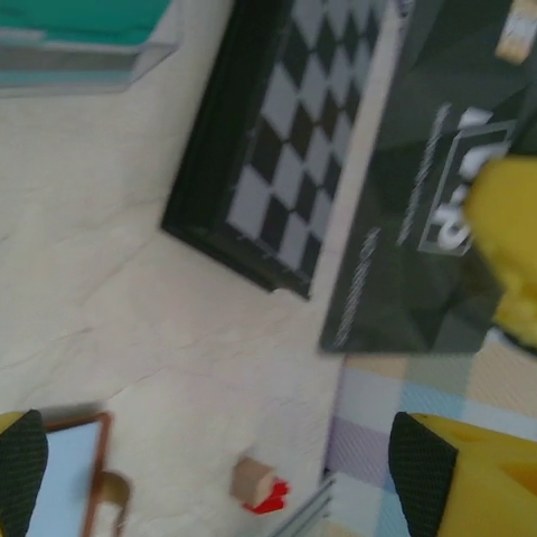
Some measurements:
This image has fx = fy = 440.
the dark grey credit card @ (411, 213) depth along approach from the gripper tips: 0.9 inches.
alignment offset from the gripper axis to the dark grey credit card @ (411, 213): Right by 1.6 inches, then up by 1.6 inches.
